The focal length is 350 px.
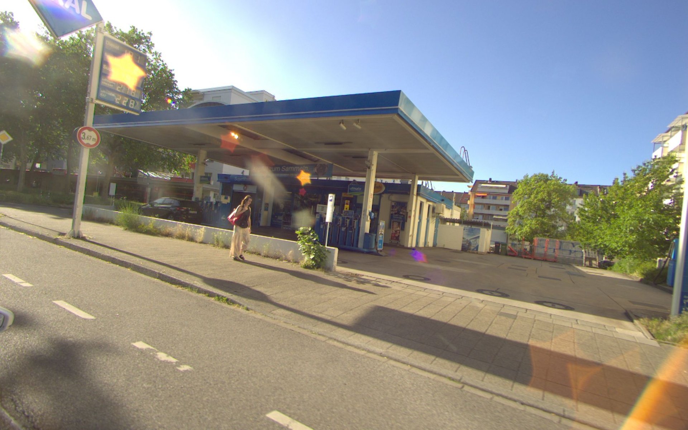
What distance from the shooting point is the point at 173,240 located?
12622mm

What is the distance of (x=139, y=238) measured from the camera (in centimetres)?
1200

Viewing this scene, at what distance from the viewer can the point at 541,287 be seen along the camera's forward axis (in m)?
11.0

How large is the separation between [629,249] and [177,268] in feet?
76.1

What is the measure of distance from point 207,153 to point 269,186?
528 cm

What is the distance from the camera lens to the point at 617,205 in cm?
2210

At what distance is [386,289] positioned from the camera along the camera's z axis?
8032mm

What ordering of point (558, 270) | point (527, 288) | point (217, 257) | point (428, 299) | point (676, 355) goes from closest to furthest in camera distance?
1. point (676, 355)
2. point (428, 299)
3. point (217, 257)
4. point (527, 288)
5. point (558, 270)

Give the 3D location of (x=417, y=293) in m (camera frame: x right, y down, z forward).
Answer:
(1.63, 1.50, 8.00)

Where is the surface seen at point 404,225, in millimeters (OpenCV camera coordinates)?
(3771, 79, 22637)

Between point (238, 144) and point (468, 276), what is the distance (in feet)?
44.2

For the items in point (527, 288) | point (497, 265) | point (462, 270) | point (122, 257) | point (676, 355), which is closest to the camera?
point (676, 355)

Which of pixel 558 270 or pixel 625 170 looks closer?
pixel 558 270

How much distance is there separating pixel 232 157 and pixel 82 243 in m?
15.2

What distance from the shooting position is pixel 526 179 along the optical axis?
1796 inches

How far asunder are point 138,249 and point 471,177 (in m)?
18.0

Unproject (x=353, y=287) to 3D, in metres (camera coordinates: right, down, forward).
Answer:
(0.18, 1.34, 7.81)

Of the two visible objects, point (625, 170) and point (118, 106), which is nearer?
point (118, 106)

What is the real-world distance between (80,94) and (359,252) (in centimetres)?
2848

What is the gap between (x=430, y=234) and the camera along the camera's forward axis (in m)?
25.5

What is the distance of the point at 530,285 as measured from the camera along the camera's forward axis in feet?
36.7

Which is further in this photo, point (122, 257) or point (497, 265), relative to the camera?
point (497, 265)

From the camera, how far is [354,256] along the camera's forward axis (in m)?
13.8
